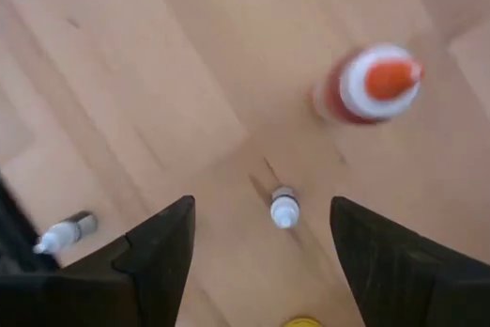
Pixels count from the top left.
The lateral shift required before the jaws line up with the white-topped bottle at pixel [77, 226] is 133 millimetres to the left.
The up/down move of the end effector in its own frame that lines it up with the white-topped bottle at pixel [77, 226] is 71 millimetres down.
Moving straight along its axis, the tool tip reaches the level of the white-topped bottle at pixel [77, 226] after 95 millimetres.
